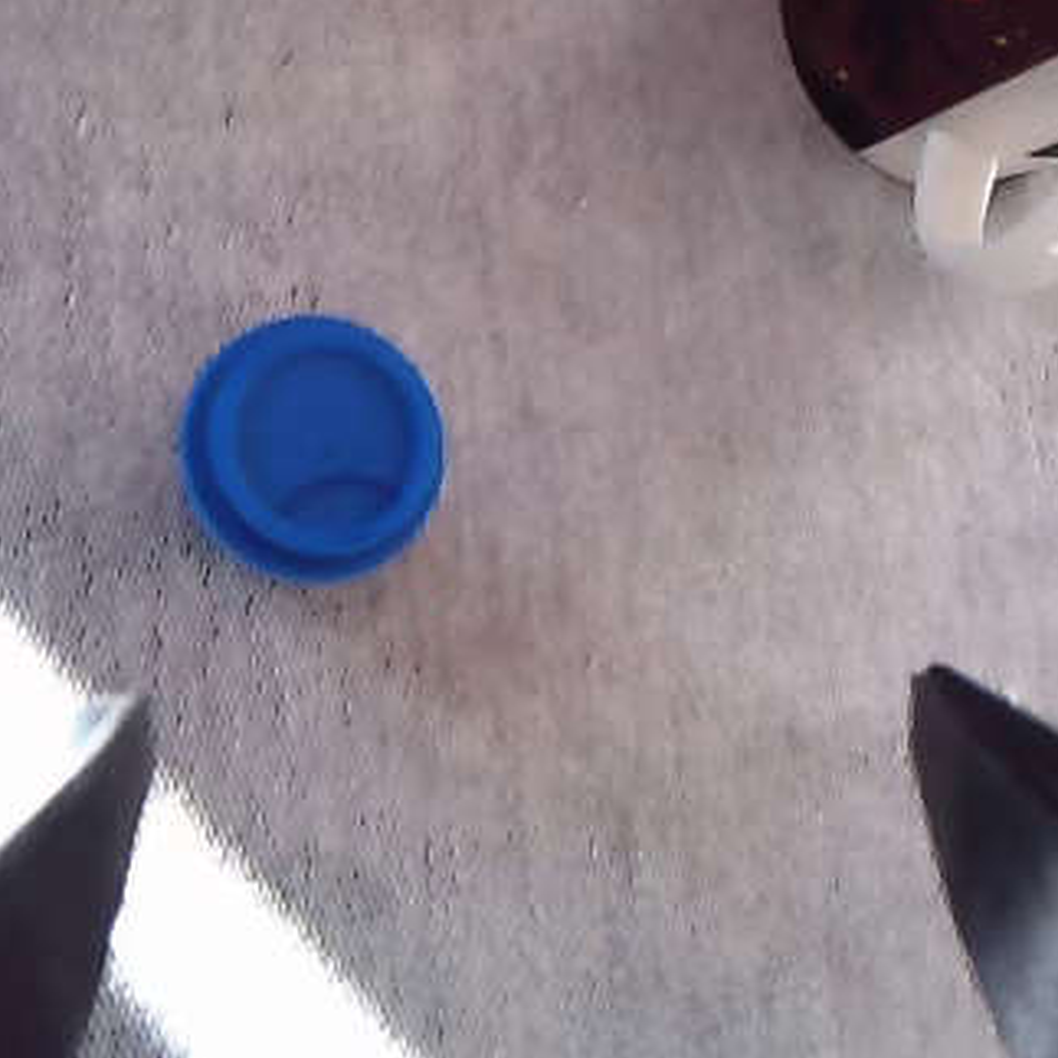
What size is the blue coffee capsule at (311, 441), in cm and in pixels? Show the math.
Actual size ~ 3.7 cm
Opposite edges: (311, 316), (311, 584)
Size in the image = 584 - 316 = 268 px
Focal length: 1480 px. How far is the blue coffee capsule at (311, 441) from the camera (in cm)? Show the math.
Depth = focal length * actual size / size in the image = 1480 * 3.7 / 268 = 20.4 cm
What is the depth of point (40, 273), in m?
0.235
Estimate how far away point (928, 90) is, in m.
0.269
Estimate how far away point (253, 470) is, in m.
0.198
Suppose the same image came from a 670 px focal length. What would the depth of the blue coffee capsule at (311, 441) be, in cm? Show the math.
Depth = focal length * actual size / size in the image = 670 * 3.7 / 268 = 9.2 cm
